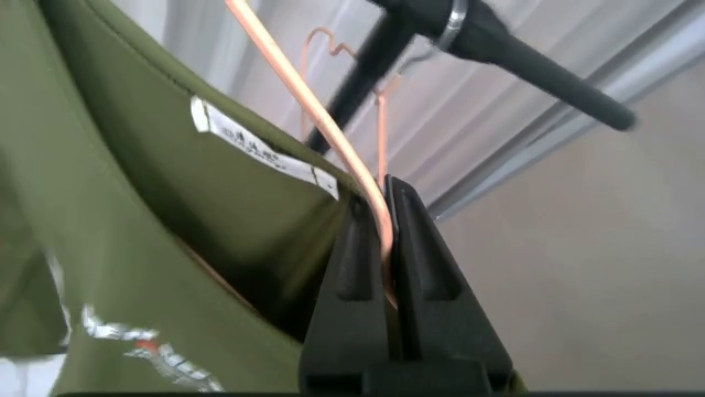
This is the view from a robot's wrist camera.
[INFO] farther from lens, pixel (675, 152) or pixel (611, 79): pixel (611, 79)
[INFO] pixel (584, 173) depth (from camera) (inches): 43.4
[INFO] camera depth of pixel (618, 143) (inches): 41.1
[INFO] pixel (431, 70) depth (inches): 46.0
[INFO] pixel (454, 133) z-depth (inches): 57.4
